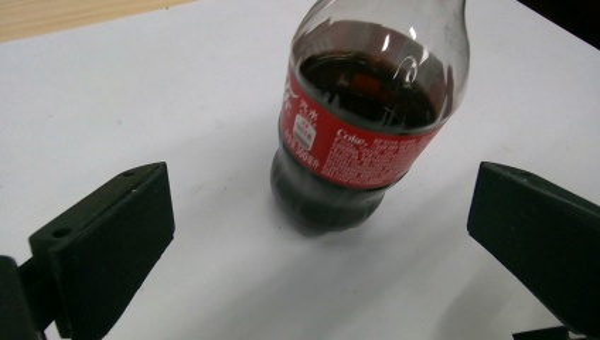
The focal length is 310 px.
Question: what's the real distance the bottle @ <364, 119> to the point at <154, 291>
In meters, please. Digits only.
Answer: 0.131

Question: Is the bottle @ <364, 119> set back farther from the camera than the point at <154, 291>? Return a boolean.
Answer: False

Question: Depth to the point at <51, 112>, please. In meters, please. Digits only.
Answer: 0.200

Question: What depth does the camera see the point at <405, 131> at (meters)? Digits only.
Answer: 0.118

Question: the camera and the point at <166, 286> more than 0.2m apart? Return a boolean.
Answer: False

Question: i need the depth for the point at <30, 87>
In meters, please. Digits only.
Answer: 0.208

Question: What distance is the point at <425, 319> from the camera at (meters)? Digits only.
Answer: 0.165

Question: the point at <566, 259> further than 0.2m from cam
Return a boolean.
Answer: False

